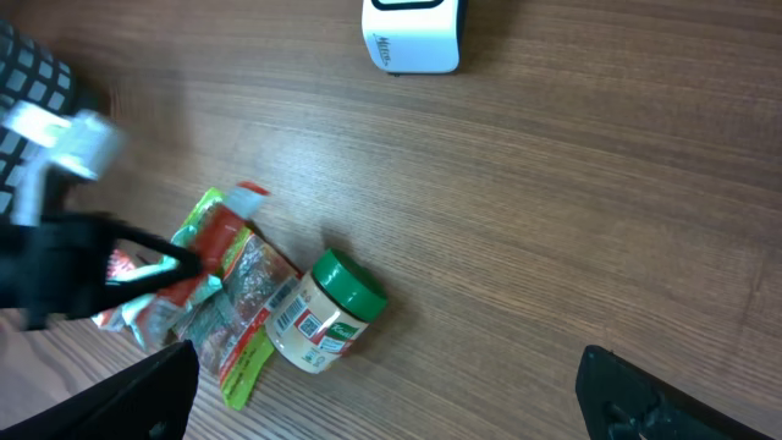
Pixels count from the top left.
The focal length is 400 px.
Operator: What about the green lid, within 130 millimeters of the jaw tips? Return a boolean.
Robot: false
